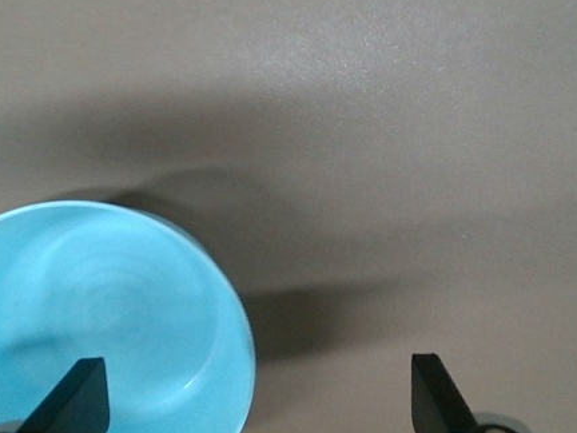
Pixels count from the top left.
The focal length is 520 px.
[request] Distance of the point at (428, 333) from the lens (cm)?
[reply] 23.9 cm.
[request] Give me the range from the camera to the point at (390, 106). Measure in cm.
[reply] 21.6 cm.
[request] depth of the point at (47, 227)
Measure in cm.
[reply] 20.9 cm.
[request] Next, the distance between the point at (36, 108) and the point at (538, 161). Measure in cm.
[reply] 21.5 cm.
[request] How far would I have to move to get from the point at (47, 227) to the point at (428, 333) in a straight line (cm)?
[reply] 17.1 cm.
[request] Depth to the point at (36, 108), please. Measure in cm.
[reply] 21.1 cm.
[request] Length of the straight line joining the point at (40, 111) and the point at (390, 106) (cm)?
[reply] 14.6 cm.
